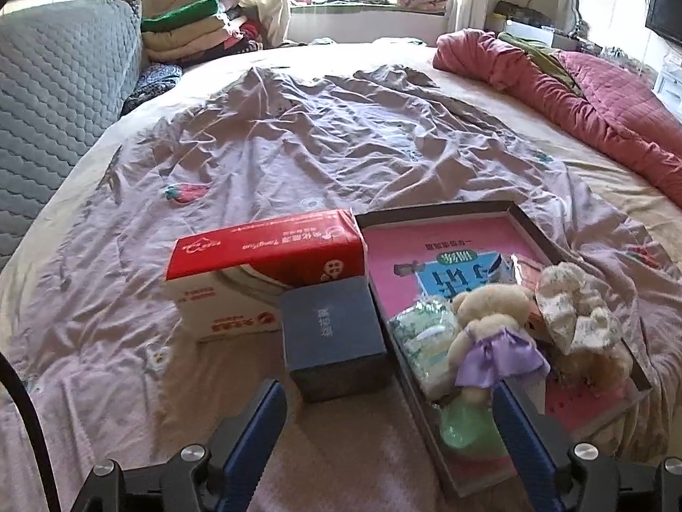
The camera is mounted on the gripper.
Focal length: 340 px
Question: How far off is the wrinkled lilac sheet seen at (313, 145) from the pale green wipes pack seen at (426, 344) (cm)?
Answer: 44.9 cm

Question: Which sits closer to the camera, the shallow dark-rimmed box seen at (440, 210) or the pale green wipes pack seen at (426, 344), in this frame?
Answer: the pale green wipes pack

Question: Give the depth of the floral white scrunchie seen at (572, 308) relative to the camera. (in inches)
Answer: 10.0 in

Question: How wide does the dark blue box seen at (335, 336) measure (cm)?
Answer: 7.3 cm

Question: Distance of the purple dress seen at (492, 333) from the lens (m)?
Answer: 0.217 m

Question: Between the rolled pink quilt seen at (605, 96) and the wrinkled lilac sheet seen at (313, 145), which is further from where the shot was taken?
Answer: the rolled pink quilt

